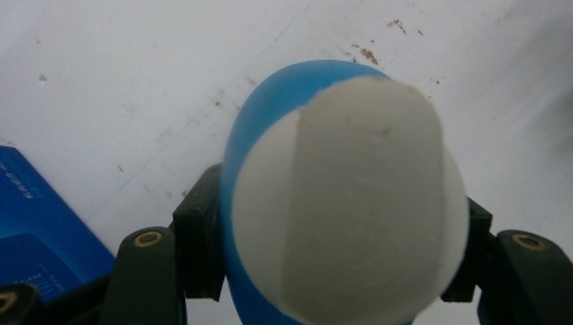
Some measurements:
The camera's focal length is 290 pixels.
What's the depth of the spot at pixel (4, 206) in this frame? about 0.186 m
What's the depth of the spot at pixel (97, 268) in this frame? about 0.207 m
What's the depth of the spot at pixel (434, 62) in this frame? about 0.228 m
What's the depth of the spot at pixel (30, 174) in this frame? about 0.228 m
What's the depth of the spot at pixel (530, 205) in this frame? about 0.221 m
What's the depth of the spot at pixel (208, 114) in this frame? about 0.234 m
